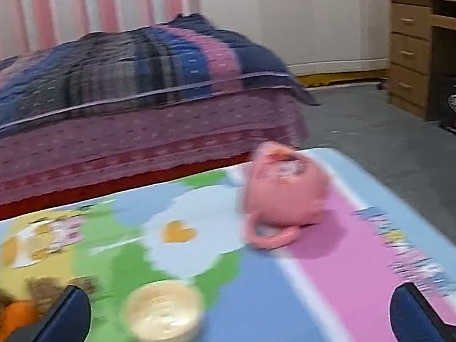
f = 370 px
The pink piggy bank vs the small cream bowl at pixel (165,314): smaller in real life is the small cream bowl.
The small cream bowl at pixel (165,314) is offset from the pink piggy bank at pixel (286,195), in the camera's directions, by 100 millimetres to the left, 91 millimetres down and 62 millimetres back.
